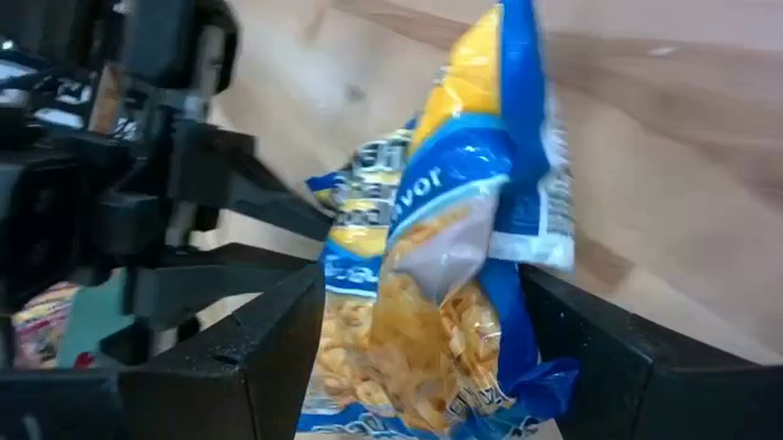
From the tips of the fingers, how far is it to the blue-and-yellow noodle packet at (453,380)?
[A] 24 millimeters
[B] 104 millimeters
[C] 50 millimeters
[A] 24 millimeters

